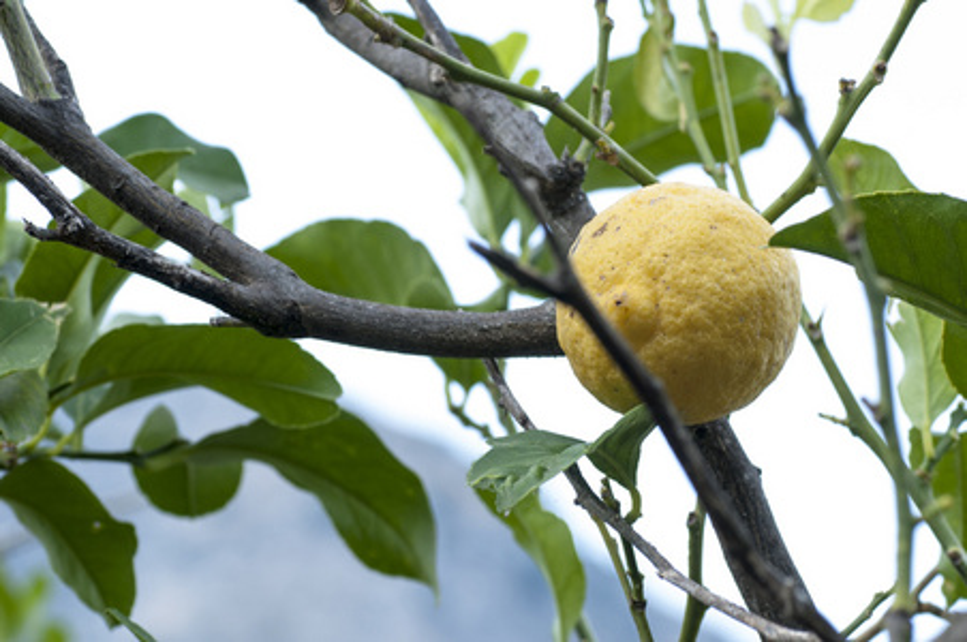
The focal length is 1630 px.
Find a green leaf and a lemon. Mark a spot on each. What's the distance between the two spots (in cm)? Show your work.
Green leaf: at (212, 369), depth ≈ 62.3 cm
Lemon: at (683, 298), depth ≈ 44.1 cm
Offset across the image ≈ 15.9 cm
Depth offset = 62.3 - 44.1 = 18.2 cm
Total distance = sqrt(offset across the image^2 + depth offset^2) = sqrt(15.9^2 + 18.2^2) = 24.2 cm
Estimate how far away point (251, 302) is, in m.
0.441
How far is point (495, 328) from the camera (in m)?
0.477
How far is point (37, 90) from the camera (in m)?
0.485
